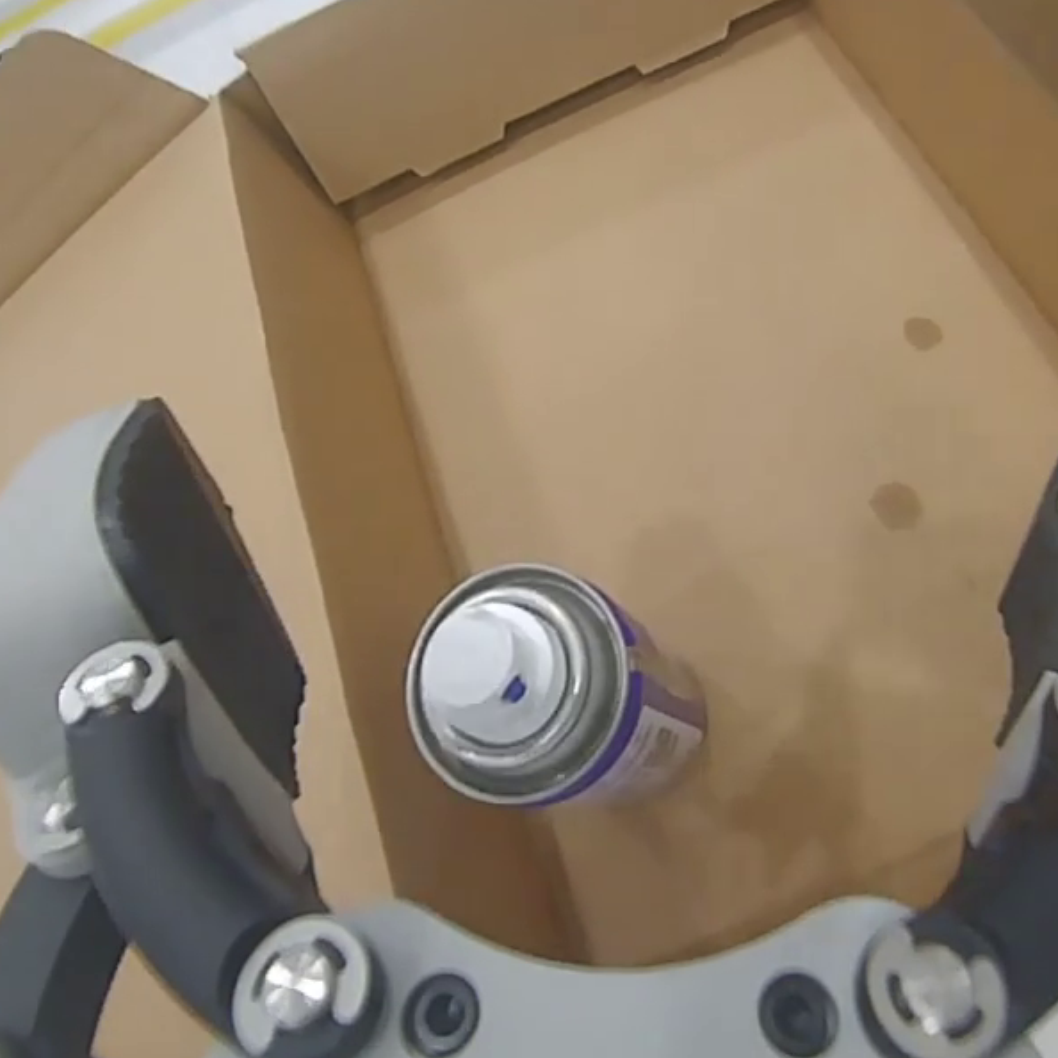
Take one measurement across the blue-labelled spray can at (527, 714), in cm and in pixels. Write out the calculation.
Physical size: about 4.3 cm
Edge pixels: (448, 784), (632, 623)
Size in the image = sqrt((632 - 448)^2 + (784 - 623)^2) = 244 px
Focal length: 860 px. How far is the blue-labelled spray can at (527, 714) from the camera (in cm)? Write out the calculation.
Distance = focal length * physical size / size in the image = 860 * 4.3 / 244 = 15.2 cm
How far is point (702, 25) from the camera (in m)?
0.322
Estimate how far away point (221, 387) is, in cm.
24.5
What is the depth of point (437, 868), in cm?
18.9
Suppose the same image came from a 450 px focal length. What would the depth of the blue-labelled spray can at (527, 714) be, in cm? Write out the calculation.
Distance = focal length * physical size / size in the image = 450 * 4.3 / 244 = 7.9 cm
